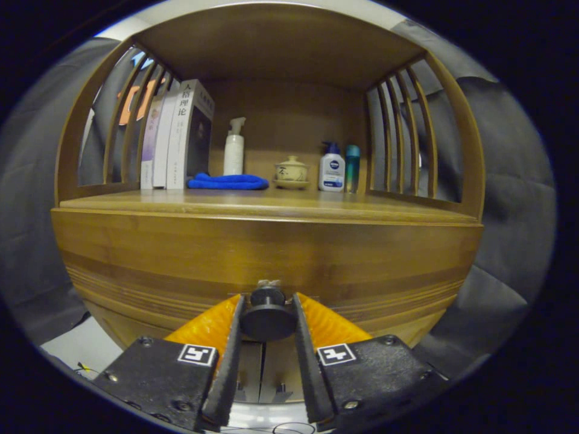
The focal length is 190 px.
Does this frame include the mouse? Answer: no
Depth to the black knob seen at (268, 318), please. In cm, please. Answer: about 11 centimeters
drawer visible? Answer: yes
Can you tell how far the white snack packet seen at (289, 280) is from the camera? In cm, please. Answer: not visible
